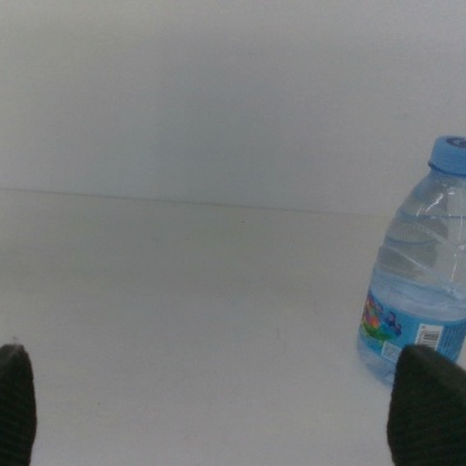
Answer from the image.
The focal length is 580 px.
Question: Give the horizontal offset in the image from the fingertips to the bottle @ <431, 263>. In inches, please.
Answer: Estimate: 5.7 in right.

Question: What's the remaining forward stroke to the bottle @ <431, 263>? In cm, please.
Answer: About 22.8 cm, forward only.

